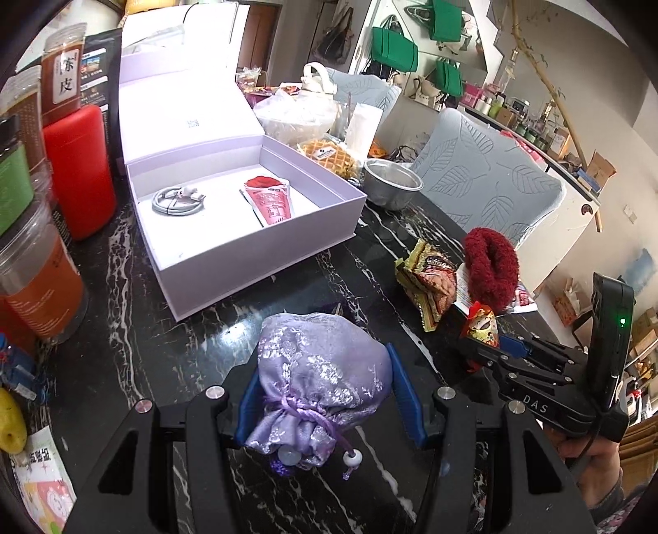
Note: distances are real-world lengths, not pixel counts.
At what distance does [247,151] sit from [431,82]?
2458 millimetres

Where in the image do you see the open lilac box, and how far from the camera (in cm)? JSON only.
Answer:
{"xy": [242, 213], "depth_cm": 28.5}

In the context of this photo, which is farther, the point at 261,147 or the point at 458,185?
the point at 458,185

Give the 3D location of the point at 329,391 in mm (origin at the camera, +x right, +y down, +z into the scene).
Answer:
(1, 38, 78)

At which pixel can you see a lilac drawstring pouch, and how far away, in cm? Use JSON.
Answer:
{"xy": [320, 382], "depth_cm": 7.9}

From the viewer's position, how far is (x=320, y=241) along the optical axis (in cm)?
26.1

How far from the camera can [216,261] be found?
174 mm

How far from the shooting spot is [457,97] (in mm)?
1854

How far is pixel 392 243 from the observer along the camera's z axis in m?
0.317

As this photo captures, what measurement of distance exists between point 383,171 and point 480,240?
20.9cm

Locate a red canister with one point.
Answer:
(77, 172)

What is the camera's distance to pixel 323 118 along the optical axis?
37.2cm

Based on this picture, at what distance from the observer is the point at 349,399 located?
0.079 meters

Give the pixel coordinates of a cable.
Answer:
(176, 201)

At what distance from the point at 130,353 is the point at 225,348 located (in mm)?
83

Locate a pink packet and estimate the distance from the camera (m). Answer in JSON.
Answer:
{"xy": [269, 201], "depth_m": 0.293}

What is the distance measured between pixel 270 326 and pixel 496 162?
0.730 metres

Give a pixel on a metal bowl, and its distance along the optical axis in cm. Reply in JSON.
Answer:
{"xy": [390, 189], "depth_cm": 33.0}

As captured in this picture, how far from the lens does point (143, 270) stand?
0.200m

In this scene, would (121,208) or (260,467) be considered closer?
(260,467)

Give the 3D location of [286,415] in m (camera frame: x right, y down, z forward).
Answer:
(-0.014, 0.045, 0.074)

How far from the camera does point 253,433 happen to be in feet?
0.224

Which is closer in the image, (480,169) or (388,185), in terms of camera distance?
(388,185)
